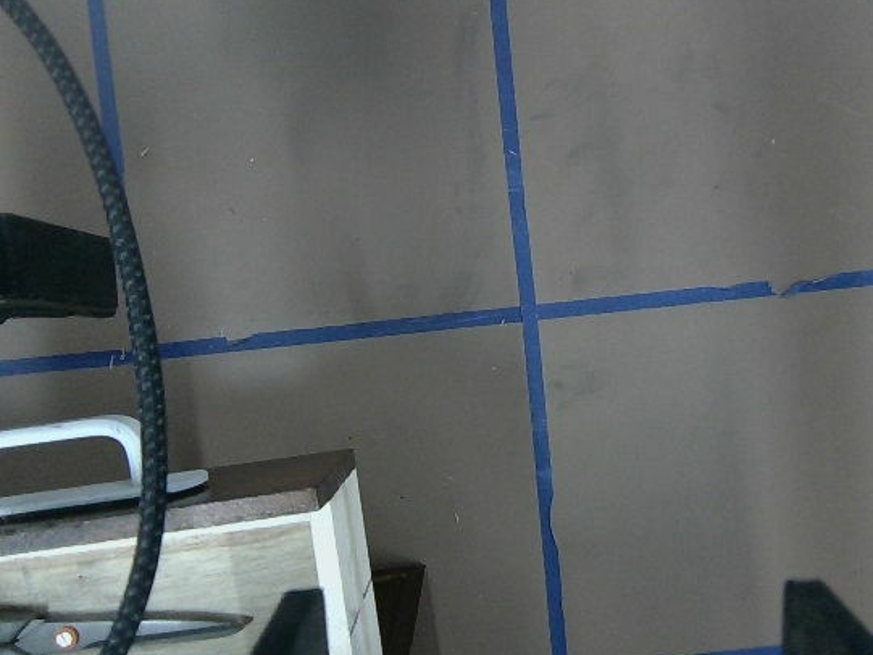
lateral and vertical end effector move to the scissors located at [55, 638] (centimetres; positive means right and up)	[-22.2, -10.9]
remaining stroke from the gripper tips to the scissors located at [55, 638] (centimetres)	18.1
